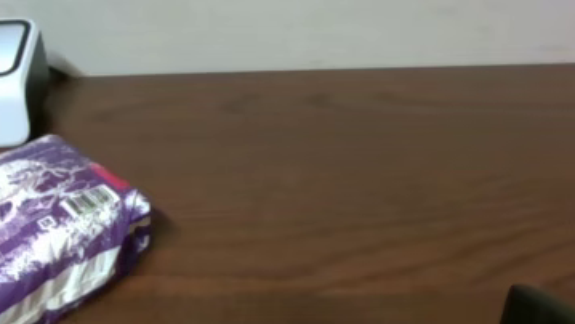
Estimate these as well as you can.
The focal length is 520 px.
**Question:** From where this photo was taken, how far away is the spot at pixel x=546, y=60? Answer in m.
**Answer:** approx. 0.645 m

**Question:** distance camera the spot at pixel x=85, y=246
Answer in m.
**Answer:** approx. 0.281 m

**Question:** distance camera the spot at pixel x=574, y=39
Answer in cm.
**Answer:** approx. 63.5 cm

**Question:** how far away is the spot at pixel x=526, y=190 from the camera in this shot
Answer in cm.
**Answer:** approx. 42.2 cm

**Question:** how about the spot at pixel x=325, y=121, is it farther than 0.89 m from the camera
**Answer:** no

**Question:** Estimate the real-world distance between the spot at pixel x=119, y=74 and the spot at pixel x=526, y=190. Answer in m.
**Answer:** approx. 0.434 m

